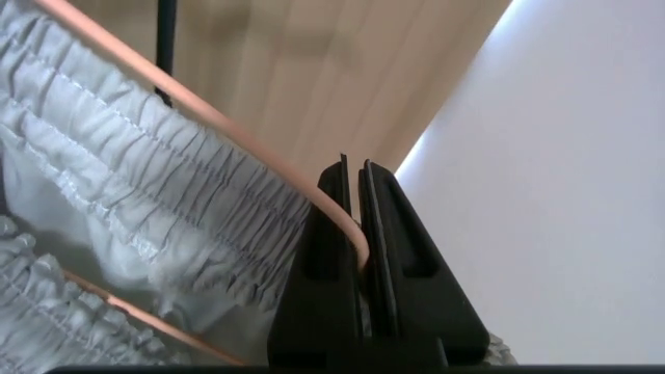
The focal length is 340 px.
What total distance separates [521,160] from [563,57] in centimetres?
22.6

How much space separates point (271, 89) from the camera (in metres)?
0.899

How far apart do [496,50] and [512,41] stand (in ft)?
0.144

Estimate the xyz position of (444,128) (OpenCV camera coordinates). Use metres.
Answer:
(0.327, -0.170, 0.967)

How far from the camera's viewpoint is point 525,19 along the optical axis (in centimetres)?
74.3

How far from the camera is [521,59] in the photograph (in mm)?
757

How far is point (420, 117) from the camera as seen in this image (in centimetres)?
102.1

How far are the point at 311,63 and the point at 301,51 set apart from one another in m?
0.042

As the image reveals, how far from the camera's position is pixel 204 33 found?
0.709 metres

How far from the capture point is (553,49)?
693 mm

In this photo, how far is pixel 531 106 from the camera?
2.445 feet

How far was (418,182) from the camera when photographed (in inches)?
41.69

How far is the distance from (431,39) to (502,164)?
0.354 meters

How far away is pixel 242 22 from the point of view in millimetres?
727

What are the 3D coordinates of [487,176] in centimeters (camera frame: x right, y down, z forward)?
(40.2, -2.9, 85.8)

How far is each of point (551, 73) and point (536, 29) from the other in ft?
0.343

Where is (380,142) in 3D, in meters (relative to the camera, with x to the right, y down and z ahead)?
(0.165, -0.145, 1.096)

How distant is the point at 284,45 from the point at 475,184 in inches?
23.67

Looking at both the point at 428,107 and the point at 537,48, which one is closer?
the point at 537,48
